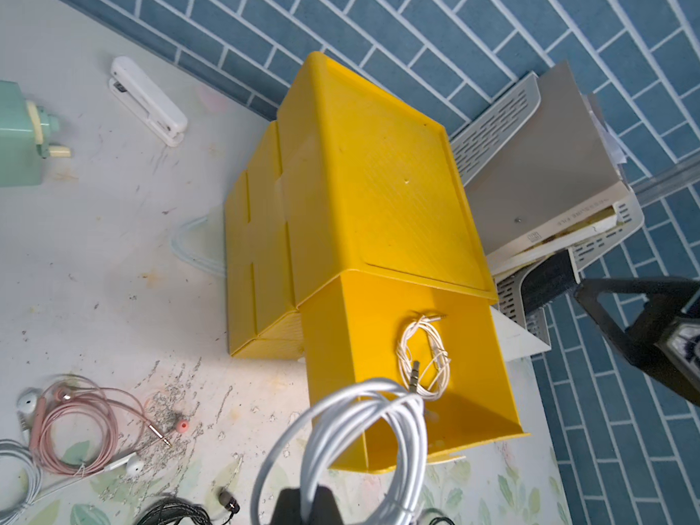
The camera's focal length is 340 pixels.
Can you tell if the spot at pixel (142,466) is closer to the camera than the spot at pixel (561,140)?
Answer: Yes.
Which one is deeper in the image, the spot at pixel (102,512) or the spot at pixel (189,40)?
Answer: spot at pixel (189,40)
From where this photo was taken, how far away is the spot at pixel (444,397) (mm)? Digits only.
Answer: 330
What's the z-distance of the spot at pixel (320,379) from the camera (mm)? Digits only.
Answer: 242
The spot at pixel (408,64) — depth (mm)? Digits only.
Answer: 591
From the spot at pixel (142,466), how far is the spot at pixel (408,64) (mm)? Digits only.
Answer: 624
